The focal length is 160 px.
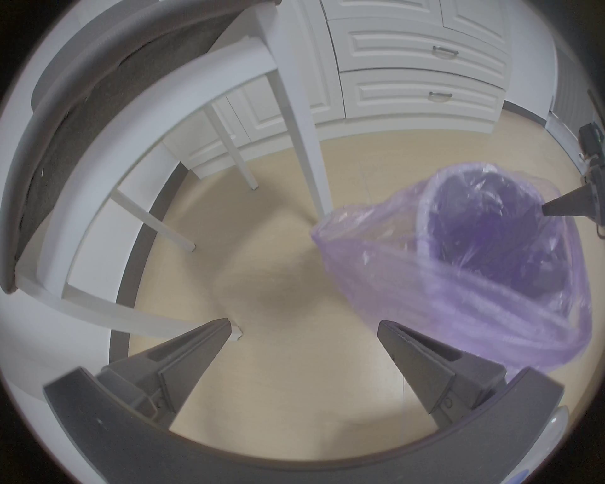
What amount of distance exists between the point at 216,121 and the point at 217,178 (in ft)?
1.388

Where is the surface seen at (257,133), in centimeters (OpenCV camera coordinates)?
(-18.5, -45.3, 58.3)

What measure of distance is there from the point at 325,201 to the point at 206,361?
26.9 cm

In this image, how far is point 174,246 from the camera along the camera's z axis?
58.5cm

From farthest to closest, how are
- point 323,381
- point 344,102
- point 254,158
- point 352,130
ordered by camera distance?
point 254,158 → point 352,130 → point 344,102 → point 323,381

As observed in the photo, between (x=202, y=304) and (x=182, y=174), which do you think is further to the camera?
(x=182, y=174)

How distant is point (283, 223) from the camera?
468 mm

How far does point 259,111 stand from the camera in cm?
50.1

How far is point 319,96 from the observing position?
0.459 metres

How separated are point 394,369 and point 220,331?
1.078 feet

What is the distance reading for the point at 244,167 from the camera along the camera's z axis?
19.74 inches

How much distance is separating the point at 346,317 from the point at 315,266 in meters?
0.133

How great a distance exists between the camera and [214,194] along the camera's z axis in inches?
26.00

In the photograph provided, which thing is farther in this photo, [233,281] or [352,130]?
[352,130]

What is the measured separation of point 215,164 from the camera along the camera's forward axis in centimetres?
71.8

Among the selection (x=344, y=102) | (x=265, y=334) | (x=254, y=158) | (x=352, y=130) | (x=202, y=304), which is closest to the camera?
(x=265, y=334)

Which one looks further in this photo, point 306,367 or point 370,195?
point 370,195

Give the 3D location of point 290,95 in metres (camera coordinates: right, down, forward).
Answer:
(-0.012, -0.148, 0.130)

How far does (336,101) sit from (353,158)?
0.740ft

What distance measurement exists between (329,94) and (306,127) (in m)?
0.492

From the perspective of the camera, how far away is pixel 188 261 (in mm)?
514

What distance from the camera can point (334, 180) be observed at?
499 mm

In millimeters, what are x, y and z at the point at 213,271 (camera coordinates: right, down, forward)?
(-272, 87, 460)
